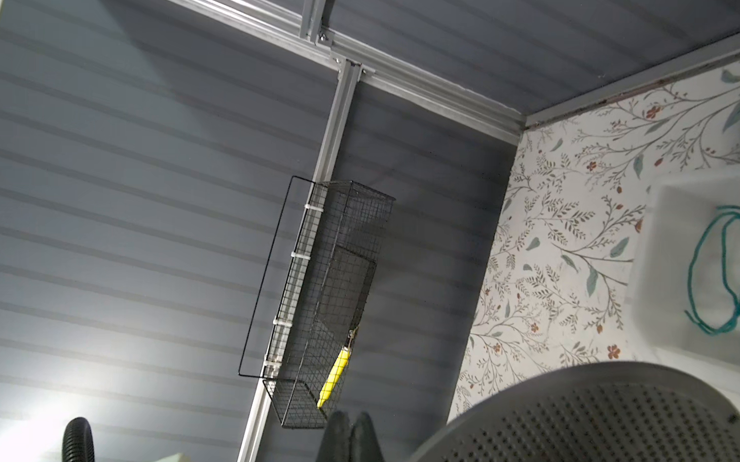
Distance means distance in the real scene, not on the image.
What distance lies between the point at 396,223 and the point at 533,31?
1.231 ft

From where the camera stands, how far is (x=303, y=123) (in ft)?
2.144

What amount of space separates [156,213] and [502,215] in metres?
0.658

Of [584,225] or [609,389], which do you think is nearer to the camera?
[609,389]

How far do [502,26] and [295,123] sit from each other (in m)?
0.373

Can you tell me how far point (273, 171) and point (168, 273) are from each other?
0.258 meters

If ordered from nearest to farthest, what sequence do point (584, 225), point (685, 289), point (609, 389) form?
1. point (609, 389)
2. point (685, 289)
3. point (584, 225)

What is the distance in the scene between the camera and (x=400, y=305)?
0.724m

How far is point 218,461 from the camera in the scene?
633mm

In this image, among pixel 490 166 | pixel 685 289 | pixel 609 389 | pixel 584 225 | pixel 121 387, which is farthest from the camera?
pixel 490 166

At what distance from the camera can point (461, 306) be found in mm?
764

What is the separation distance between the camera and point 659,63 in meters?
0.501

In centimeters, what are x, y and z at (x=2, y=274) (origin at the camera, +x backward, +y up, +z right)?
(-52.6, -6.8, -60.6)

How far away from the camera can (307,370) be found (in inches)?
25.90

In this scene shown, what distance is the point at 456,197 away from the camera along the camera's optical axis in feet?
2.461

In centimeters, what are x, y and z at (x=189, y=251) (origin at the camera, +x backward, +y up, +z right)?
(-60.5, -3.5, -33.2)

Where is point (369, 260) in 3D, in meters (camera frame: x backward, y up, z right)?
(-0.541, -0.044, -0.003)

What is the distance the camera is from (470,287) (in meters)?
0.768

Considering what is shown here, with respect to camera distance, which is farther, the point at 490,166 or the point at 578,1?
the point at 490,166

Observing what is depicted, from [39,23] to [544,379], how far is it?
32.07 inches

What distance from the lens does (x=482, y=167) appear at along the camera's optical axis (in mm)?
764

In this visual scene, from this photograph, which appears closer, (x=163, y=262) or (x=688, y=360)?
(x=688, y=360)

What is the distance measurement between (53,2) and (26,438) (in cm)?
68.9
